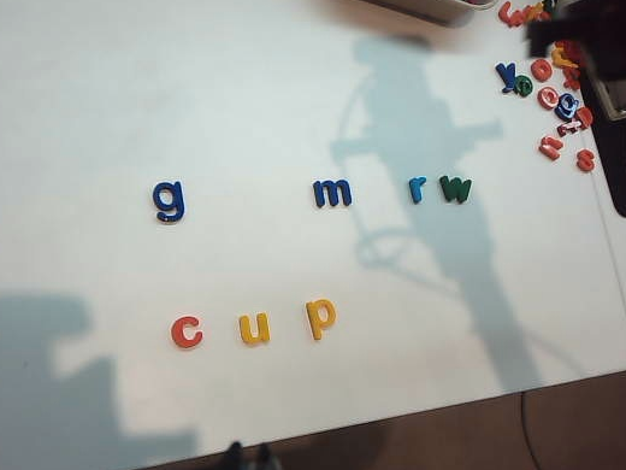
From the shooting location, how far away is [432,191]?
535 mm

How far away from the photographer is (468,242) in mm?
534

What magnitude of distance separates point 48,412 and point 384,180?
0.338 meters

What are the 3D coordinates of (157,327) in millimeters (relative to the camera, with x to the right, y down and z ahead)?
(-119, 70, 412)

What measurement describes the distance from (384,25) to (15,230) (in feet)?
1.296

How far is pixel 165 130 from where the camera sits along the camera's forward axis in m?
0.454

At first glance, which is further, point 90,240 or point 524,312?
point 524,312

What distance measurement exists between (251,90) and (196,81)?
0.048 metres

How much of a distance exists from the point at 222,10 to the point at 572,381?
0.484 meters

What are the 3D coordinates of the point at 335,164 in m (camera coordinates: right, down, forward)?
(0.020, -0.065, 0.504)

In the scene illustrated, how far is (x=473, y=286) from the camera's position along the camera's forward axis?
0.524 metres

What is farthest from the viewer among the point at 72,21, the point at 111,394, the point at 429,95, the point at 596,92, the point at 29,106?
the point at 596,92

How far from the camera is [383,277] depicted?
1.614 feet

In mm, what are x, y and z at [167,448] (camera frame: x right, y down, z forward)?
(-106, 156, 394)

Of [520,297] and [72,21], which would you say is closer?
[72,21]

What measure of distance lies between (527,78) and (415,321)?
0.309 m

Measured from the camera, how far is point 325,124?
0.511m

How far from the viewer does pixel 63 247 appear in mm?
403

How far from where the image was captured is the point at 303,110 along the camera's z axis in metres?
0.506

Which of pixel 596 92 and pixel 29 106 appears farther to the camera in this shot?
pixel 596 92

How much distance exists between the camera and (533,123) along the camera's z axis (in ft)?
1.980

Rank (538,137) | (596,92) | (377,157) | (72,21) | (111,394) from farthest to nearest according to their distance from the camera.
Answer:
(596,92) > (538,137) > (377,157) > (72,21) > (111,394)

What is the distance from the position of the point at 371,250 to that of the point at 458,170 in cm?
13.4
